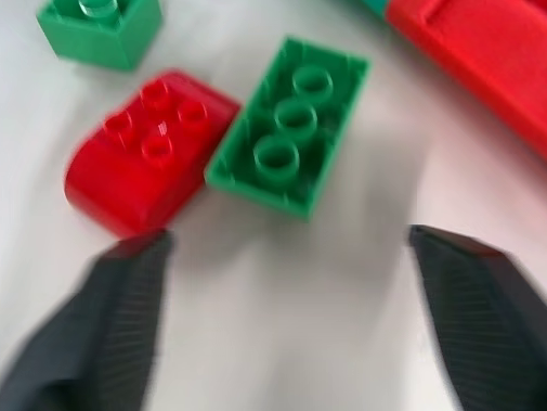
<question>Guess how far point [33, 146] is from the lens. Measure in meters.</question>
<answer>0.163 meters</answer>
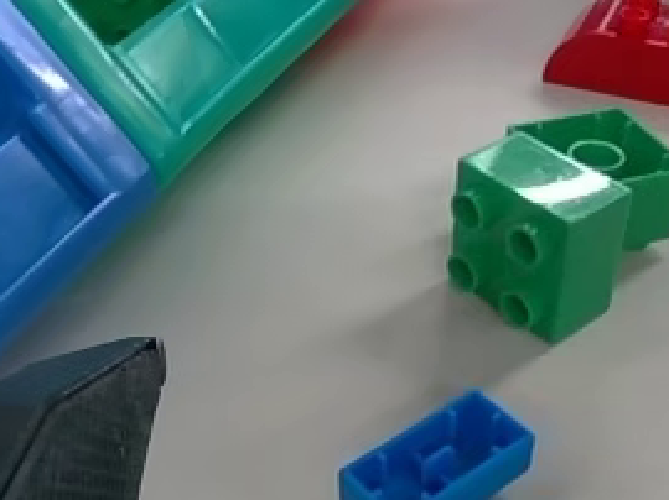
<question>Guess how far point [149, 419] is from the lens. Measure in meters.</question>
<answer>0.098 meters</answer>
